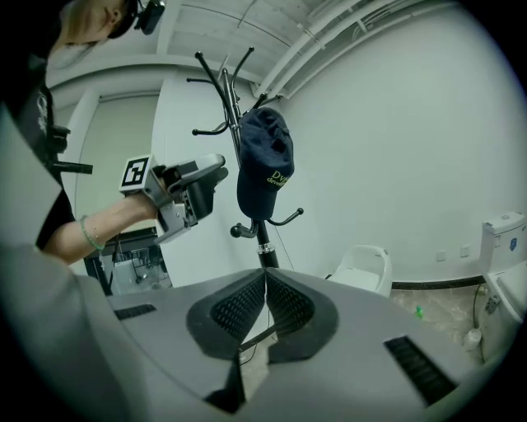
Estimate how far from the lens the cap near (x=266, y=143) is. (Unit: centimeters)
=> about 25.8 cm
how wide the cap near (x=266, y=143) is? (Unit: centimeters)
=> about 11.3 cm
